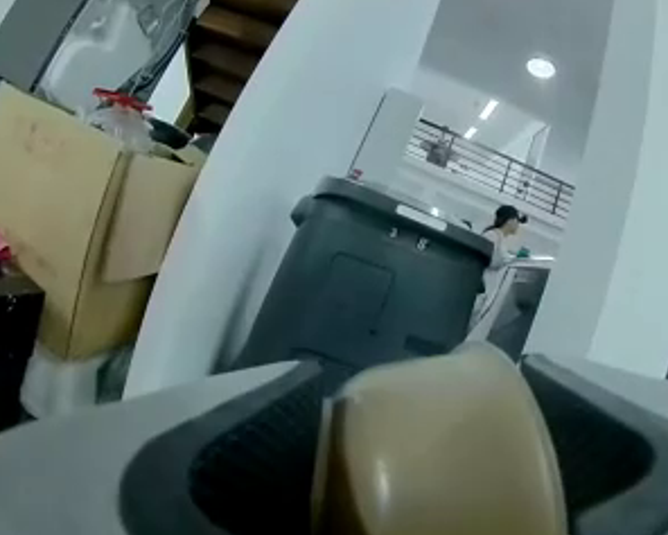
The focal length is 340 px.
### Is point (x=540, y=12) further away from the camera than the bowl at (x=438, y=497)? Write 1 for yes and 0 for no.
1

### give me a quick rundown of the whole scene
The view is tilted, with a beige rounded container at the gripper and a big dark grey bin behind it. Cardboard boxes and plastic-wrapped stuff are piled on the left near some brown steps or slats. In the background there's a person in a dark cap and a railing on an upper level, with white walls around.

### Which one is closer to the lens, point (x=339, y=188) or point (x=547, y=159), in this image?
point (x=339, y=188)

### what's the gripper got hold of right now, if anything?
It looks to be holding a smooth beige container, like a bowl or cup, between its jaws.

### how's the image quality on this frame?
Soft and slightly blurry, with a cool tint.

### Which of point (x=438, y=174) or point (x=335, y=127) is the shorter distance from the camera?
point (x=335, y=127)

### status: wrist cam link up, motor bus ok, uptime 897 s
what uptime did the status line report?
The reported uptime is 897 s.

